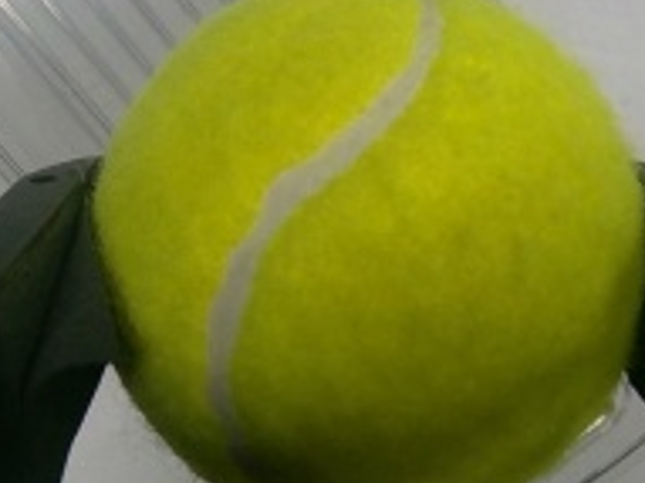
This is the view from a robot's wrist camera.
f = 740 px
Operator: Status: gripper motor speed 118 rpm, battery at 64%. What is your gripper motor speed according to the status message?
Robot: The gripper motor speed is 118 rpm.
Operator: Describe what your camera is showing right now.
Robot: A bright yellow-green tennis ball with a pale curved seam fills most of the view, with dark gripper parts on either side and a whitish-grey background.
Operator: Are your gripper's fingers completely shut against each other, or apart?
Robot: They are apart, with a ball between them.
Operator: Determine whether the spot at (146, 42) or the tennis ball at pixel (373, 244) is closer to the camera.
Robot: When the spot at (146, 42) and the tennis ball at pixel (373, 244) are compared by distance to the camera, the closer is the tennis ball at pixel (373, 244).
